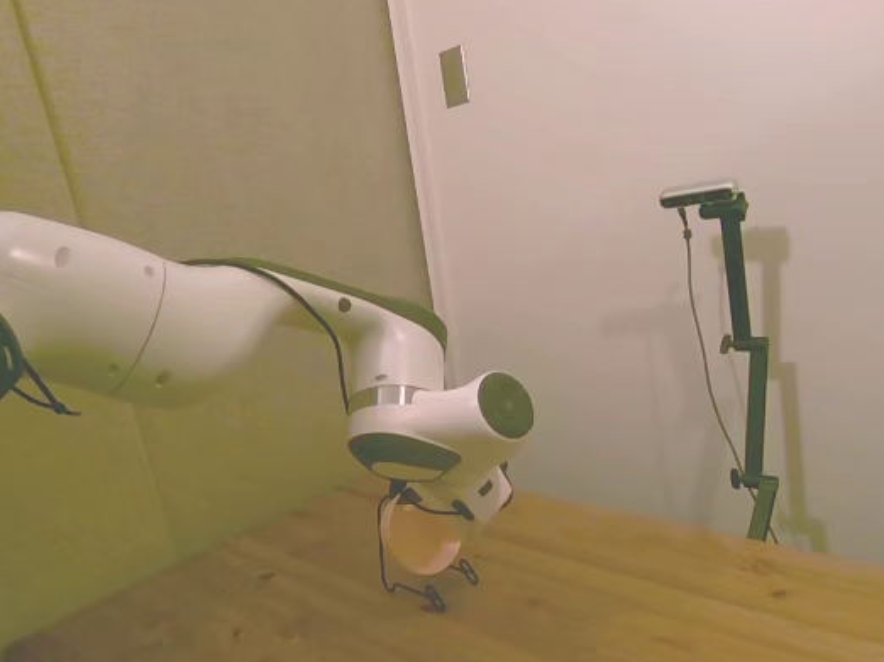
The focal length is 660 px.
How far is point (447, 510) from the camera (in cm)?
80.5
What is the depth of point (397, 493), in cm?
88.5
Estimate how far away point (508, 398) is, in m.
0.638
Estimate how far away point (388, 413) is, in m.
0.616
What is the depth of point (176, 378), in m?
0.464
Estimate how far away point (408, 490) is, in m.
0.857
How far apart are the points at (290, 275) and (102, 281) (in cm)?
17.0
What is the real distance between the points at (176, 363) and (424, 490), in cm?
40.6
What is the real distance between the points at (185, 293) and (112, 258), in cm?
4.9
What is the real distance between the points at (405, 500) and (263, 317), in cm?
41.8
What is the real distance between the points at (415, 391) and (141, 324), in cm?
25.4
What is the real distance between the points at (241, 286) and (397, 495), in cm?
44.0
